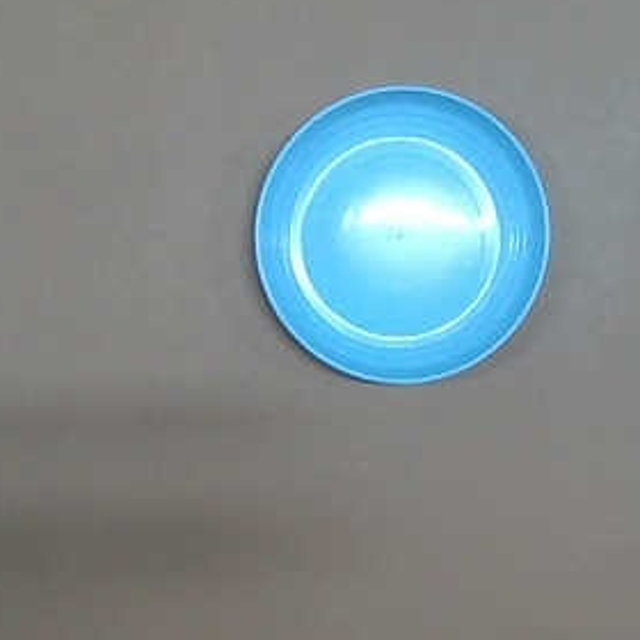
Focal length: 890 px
| the blue plate width (m) | 0.198 |
